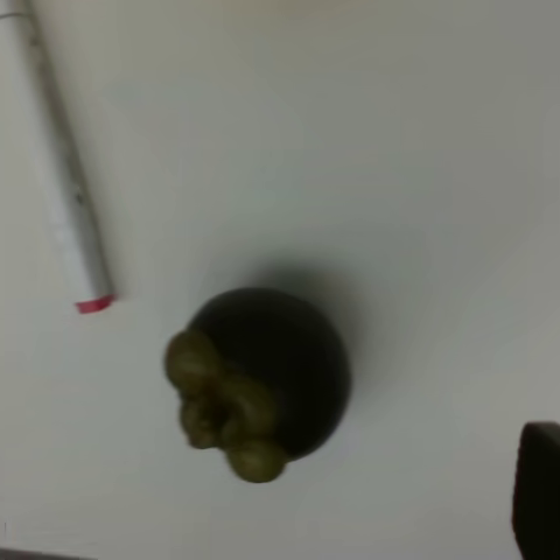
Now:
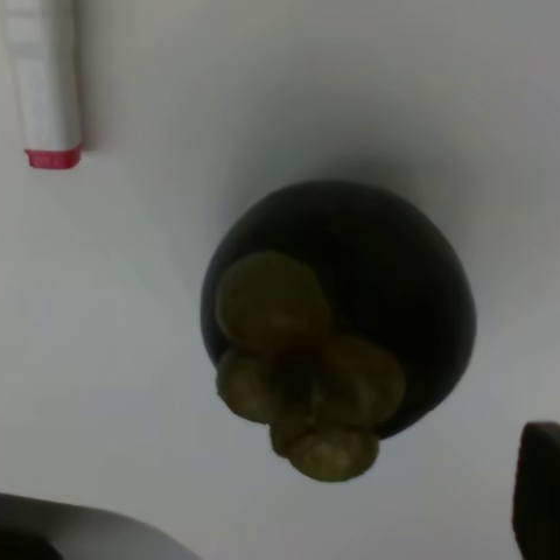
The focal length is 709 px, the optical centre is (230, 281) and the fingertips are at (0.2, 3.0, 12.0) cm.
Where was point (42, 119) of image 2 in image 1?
[79, 283]
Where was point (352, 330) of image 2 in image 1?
[244, 369]
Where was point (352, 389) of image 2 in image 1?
[239, 405]
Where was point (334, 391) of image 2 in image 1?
[237, 412]
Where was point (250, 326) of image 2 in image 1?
[176, 375]
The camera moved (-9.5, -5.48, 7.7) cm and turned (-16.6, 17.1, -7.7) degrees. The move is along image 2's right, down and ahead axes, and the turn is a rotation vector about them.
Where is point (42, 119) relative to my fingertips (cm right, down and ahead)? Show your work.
Same point in image 1: (79, 283)
Lens distortion: small
With the camera's turn undone = (79, 283) rotated by (16.6, -17.1, 7.7) degrees = (-164, 17)
Shift in x = -164 - 42 = -206 px
Pixels from centre = -164 - 230 = -394 px
Depth = (focal length * move right - pixels from centre * move ahead) / shift = (709 * (-9.5) - (-394) * 7.7) / (-206) = (-6735.5 - (-3033.8)) / (-206) = -3701.7 / (-206) = 18.0 cm
Right of the camera = (x - centre x) * depth / focal length = (42 - 230) * 18.0 / 709 = -4.8 cm
Down from the camera = (y - centre y) * depth / focal length = (119 - 281) * 18.0 / 709 = -4.1 cm
From the fingertips = (right, down, depth) - fingertips = (-4.8, -4.1, 18.0) - (0.2, 3.0, 12.0) = (-5.0, -7.1, 6.0) cm
Between the fingers? no
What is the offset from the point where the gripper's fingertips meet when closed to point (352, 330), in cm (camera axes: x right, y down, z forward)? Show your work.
Same point in image 1: (244, 369)
Lens distortion: small
With the camera's turn undone = (244, 369) rotated by (16.6, -17.1, 7.7) degrees = (27, 147)
Shift in x = 27 - 352 = -325 px
Pixels from centre = 27 - 230 = -203 px
Depth = (focal length * move right - pixels from centre * move ahead) / shift = (709 * (-9.5) - (-203) * 7.7) / (-325) = (-6735.5 - (-1563.1)) / (-325) = -5172.4 / (-325) = 15.9 cm
Right of the camera = (x - centre x) * depth / focal length = (352 - 230) * 15.9 / 709 = 2.7 cm
Down from the camera = (y - centre y) * depth / focal length = (330 - 281) * 15.9 / 709 = 1.1 cm
From the fingertips = (right, down, depth) - fingertips = (2.7, 1.1, 15.9) - (0.2, 3.0, 12.0) = (2.5, -1.9, 3.9) cm
Between the fingers? no
